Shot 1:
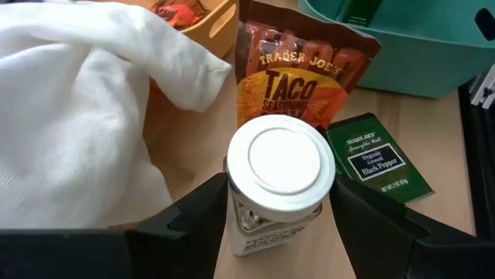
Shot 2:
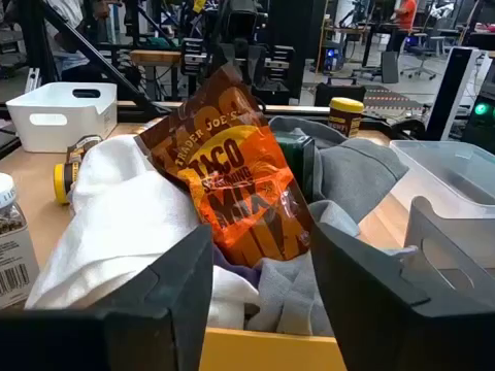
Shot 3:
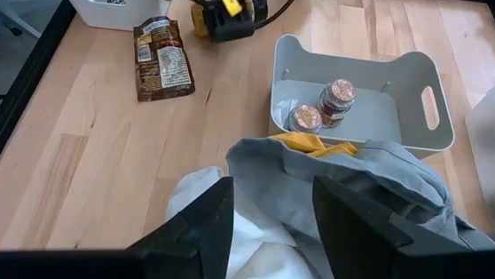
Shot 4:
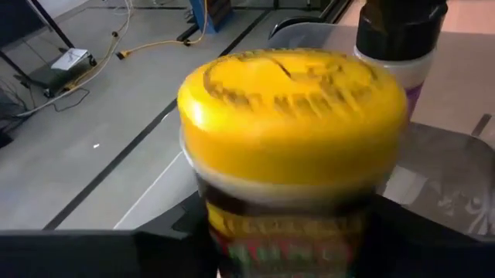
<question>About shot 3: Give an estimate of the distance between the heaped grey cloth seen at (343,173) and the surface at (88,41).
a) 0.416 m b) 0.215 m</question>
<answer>a</answer>
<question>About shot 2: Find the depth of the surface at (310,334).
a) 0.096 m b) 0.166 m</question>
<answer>b</answer>
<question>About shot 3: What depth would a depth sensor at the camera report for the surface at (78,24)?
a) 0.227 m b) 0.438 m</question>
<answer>b</answer>
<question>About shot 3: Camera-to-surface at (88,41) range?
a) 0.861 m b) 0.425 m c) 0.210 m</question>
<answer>b</answer>
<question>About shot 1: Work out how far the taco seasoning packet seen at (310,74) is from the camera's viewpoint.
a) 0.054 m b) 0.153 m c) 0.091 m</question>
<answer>b</answer>
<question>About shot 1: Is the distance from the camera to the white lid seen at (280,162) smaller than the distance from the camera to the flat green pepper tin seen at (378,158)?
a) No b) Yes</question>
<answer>b</answer>
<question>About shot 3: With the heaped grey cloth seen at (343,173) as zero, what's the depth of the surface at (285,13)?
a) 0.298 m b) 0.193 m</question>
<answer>a</answer>
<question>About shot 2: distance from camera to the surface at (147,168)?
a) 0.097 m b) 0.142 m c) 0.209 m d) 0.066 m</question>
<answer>c</answer>
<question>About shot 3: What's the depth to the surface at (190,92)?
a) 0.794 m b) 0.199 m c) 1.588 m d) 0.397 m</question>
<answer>d</answer>
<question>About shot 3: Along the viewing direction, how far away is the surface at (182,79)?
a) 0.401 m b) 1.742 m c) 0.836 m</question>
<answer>a</answer>
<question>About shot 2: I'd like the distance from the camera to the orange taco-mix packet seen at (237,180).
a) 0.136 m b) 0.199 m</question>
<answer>b</answer>
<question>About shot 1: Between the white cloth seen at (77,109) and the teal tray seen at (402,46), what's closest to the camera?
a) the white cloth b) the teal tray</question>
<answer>a</answer>
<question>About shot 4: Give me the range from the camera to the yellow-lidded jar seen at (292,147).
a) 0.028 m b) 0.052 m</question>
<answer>b</answer>
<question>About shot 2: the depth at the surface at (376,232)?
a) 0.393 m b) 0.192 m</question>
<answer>a</answer>
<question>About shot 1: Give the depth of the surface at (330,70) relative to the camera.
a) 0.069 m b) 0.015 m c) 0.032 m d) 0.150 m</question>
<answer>d</answer>
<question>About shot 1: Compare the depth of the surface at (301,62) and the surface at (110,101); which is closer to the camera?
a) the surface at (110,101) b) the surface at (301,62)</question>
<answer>a</answer>
